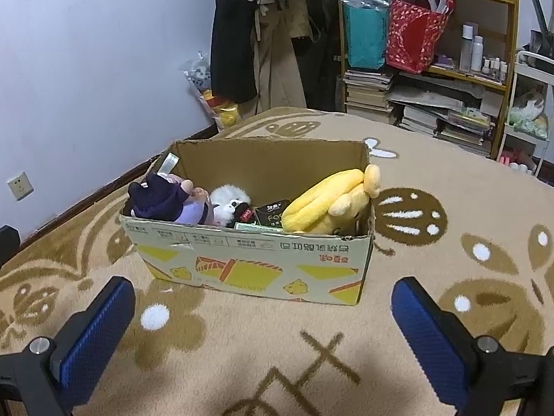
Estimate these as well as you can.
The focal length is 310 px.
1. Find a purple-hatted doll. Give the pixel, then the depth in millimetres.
(165, 202), 267 millimetres
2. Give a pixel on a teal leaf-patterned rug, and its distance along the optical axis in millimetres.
not in frame
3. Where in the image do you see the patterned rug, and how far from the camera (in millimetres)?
(513, 309), 241 millimetres
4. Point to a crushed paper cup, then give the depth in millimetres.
crushed paper cup not visible
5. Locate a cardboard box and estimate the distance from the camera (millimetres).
(260, 259), 270 millimetres
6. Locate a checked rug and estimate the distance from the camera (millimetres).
not in this picture
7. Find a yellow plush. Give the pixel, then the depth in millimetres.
(327, 199), 238 millimetres
